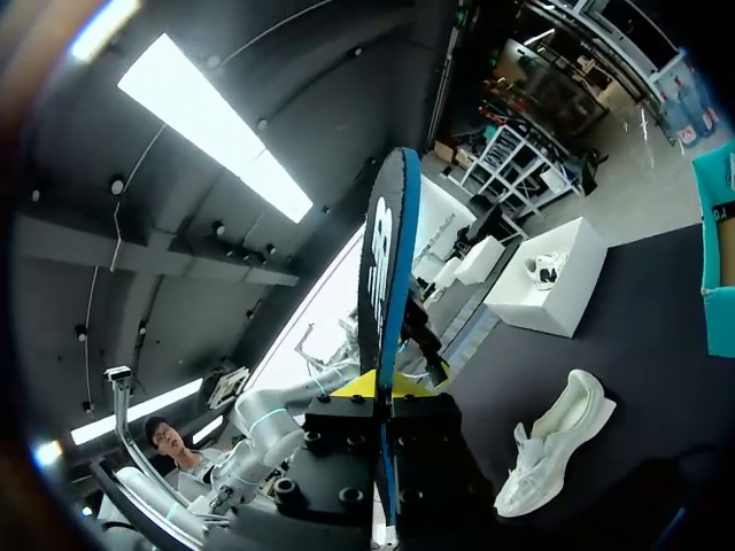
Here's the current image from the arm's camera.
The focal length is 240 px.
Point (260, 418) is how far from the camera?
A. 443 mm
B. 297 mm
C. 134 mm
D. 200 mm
A
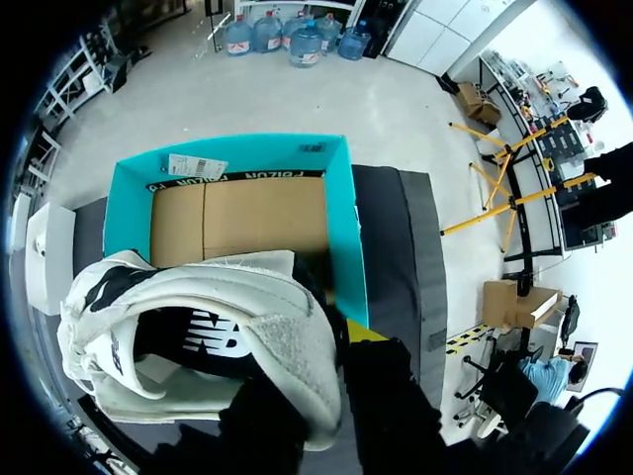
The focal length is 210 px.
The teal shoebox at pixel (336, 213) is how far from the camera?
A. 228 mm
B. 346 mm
B
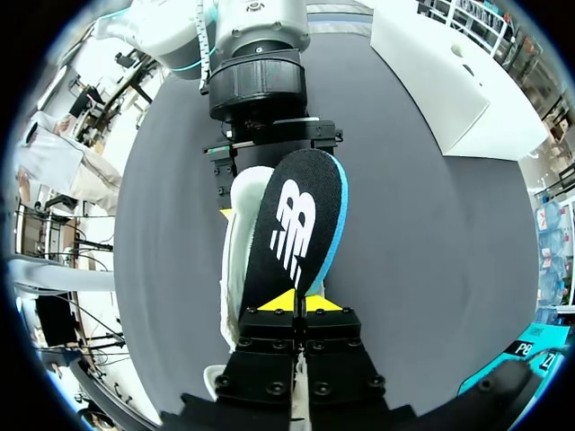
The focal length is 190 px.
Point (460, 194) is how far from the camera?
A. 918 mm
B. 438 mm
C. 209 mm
C
